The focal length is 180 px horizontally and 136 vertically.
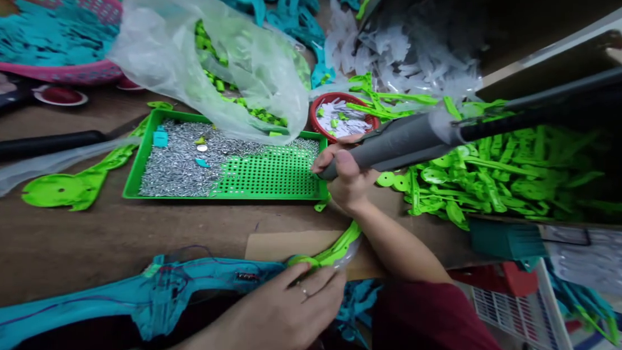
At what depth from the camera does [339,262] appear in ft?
0.95

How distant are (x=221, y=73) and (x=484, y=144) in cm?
56.8

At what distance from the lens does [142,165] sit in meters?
0.21

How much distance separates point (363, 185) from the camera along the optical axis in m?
0.19

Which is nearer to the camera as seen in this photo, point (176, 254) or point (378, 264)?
point (176, 254)

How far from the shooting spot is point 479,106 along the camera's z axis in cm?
42.0

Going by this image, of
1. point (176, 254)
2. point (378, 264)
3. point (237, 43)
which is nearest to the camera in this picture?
point (176, 254)

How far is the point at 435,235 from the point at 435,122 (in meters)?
0.41

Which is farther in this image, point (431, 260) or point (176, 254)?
point (431, 260)

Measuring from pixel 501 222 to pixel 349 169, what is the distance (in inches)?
18.04

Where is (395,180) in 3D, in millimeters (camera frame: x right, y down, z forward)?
(177, 16, 372)

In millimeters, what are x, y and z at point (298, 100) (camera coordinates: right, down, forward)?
(-17, -129, 222)

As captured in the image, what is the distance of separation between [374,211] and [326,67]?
0.39 m

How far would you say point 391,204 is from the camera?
0.37 meters

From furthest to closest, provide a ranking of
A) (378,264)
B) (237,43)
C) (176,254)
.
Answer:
(378,264)
(237,43)
(176,254)

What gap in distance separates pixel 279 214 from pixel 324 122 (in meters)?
0.23

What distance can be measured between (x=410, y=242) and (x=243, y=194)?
0.26 m

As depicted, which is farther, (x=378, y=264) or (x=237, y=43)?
(x=378, y=264)

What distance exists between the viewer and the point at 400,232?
261mm

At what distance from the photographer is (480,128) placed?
0.320ft

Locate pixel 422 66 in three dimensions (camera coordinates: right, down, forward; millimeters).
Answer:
(272, -350, 411)

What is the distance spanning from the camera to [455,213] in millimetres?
373

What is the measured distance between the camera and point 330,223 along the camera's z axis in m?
0.31
